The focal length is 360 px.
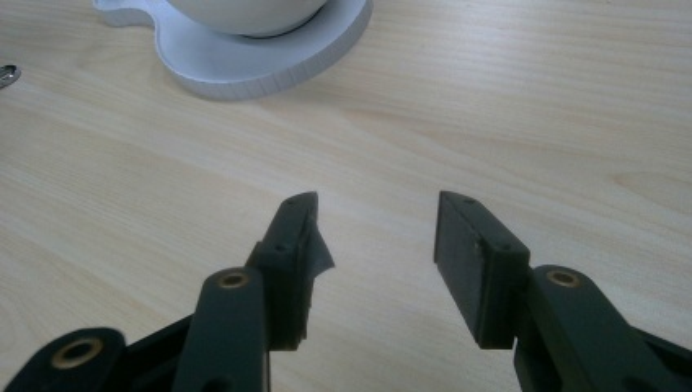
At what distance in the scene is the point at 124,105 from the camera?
0.26 metres

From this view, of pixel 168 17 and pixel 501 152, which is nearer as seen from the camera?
pixel 501 152

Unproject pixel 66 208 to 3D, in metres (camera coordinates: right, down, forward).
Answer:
(-0.175, 0.008, 0.220)

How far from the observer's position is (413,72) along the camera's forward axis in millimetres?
218

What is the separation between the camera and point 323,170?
0.647 feet

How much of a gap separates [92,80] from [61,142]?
61mm

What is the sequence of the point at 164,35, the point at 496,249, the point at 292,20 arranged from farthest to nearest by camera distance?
the point at 164,35, the point at 292,20, the point at 496,249

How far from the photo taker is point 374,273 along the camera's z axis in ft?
0.54

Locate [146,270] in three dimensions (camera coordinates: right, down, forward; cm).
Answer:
(-10.7, 4.0, 18.9)

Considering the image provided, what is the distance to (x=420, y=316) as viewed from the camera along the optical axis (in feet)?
0.51

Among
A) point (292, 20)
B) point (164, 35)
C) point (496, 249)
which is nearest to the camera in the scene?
point (496, 249)

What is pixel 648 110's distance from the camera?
0.18 meters

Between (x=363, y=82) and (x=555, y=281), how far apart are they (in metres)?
0.18

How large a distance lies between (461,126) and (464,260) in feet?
0.41

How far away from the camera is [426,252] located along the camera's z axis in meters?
0.17

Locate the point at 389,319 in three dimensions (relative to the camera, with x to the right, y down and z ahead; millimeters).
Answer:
(19, 54, 156)

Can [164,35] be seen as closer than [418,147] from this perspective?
No

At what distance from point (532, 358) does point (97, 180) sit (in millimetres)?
256

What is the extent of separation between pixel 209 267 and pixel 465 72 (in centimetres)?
18.1

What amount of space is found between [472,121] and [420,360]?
0.12 m

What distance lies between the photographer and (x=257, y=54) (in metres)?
0.23

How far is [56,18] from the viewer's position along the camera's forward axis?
34.1cm

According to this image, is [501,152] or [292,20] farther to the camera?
[292,20]
